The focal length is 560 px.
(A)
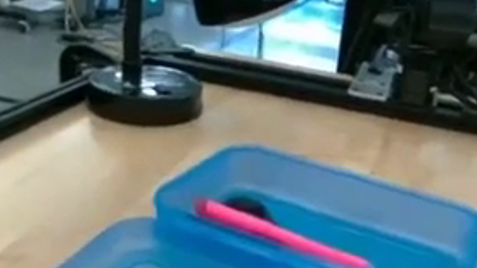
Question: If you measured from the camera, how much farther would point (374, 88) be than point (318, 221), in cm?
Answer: Approximately 32.7 cm

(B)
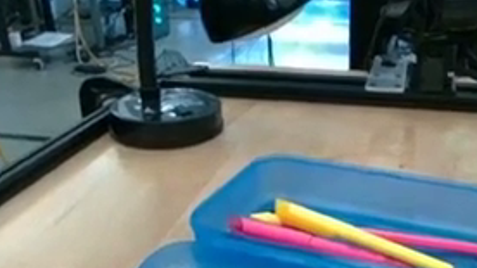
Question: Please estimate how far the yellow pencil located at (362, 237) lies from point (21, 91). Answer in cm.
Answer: Approximately 409.6 cm

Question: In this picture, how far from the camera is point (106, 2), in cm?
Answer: Approximately 518.5 cm

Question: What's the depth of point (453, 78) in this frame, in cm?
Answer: Approximately 73.6 cm

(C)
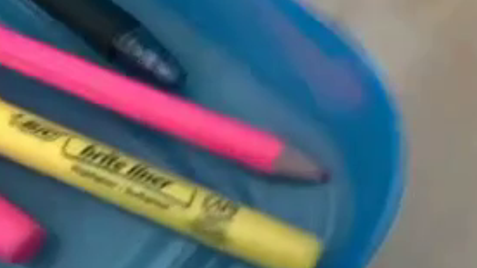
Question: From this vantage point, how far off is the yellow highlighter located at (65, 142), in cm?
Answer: Approximately 11.0 cm

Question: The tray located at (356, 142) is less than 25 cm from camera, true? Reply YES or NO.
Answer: YES

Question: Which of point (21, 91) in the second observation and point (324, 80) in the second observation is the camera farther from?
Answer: Point (21, 91) in the second observation

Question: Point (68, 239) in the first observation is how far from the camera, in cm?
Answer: Approximately 41.5 cm

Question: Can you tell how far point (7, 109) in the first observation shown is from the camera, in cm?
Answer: Approximately 59.6 cm

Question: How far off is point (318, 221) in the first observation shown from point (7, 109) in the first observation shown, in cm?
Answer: Approximately 33.8 cm

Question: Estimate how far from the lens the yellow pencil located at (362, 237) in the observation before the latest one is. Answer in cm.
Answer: Approximately 38.9 cm

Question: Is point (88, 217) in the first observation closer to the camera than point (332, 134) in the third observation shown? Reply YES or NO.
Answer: NO

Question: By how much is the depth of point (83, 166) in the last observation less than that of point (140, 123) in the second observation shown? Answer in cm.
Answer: 53.7 cm

